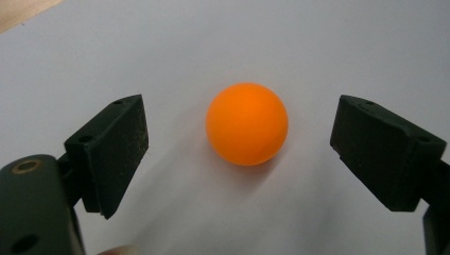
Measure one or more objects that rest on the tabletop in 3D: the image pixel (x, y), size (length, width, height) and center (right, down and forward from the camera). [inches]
- orange ball: [246, 123]; [1.3, 1.2, 1.5]; [0.4, 0.1, 4.3] in

